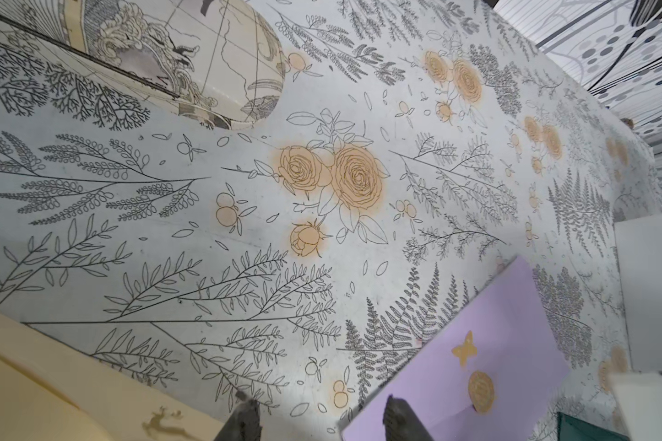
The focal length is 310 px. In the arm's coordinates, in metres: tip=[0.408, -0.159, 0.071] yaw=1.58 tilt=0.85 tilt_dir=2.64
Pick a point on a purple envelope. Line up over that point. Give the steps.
Purple envelope: pixel (478, 439)
Where the gripper would land: (255, 381)
Gap right in the picture ≈ 0.160 m
Gap up in the picture ≈ -0.047 m
Picture right, in the arm's axes = (cos(yaw), sin(yaw)) = (cos(1.58), sin(1.58)) = (-0.009, 1.000)
Picture up, in the arm's axes = (-sin(yaw), cos(yaw)) = (-1.000, -0.009)
Move = gap right * picture right + gap up * picture up = 0.160 * (-0.009, 1.000) + (-0.047) * (-1.000, -0.009) = (0.046, 0.160) m
Goal = tip + move = (0.408, -0.159) + (0.046, 0.160) = (0.454, 0.001) m
Distance to move = sqrt(0.046^2 + 0.160^2) = 0.166 m
Already lined up (within 0.02 m)? 0.166 >= 0.02, so no
